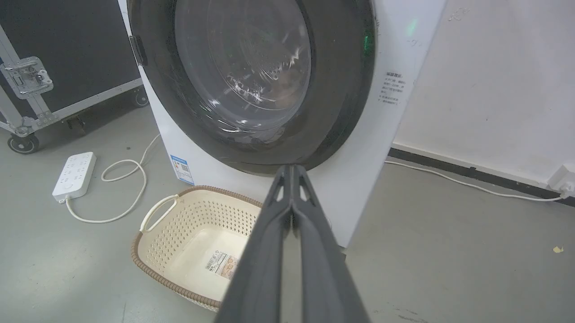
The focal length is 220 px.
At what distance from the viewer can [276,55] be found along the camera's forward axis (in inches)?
15.83

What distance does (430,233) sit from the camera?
2.214 ft

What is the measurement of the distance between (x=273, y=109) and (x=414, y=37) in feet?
0.914

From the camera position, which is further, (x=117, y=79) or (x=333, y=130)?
(x=117, y=79)

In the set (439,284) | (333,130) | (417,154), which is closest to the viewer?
(333,130)

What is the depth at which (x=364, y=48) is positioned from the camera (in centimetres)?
26.6

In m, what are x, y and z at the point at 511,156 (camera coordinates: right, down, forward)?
(0.824, -0.012, 0.763)

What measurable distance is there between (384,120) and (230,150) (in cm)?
32.2

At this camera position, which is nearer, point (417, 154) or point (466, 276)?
point (466, 276)

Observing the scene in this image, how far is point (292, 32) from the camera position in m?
0.359

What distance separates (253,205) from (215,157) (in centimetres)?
15.3

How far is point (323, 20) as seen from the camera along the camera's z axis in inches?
11.16

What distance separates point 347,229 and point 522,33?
74.8 cm

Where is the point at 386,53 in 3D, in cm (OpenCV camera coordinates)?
(14.0, -14.9, 30.3)

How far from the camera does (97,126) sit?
3.622 feet

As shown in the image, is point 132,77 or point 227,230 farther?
point 132,77

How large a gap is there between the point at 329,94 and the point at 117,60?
1182 mm

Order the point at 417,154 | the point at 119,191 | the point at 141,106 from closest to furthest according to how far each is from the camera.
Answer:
the point at 119,191, the point at 417,154, the point at 141,106

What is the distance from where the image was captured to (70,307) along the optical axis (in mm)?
479

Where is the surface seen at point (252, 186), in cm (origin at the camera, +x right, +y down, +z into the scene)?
(-9.2, 7.3, 60.9)

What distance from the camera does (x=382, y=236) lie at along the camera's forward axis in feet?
2.185

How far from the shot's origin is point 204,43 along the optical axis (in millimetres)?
455

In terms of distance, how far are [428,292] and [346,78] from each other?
584 mm
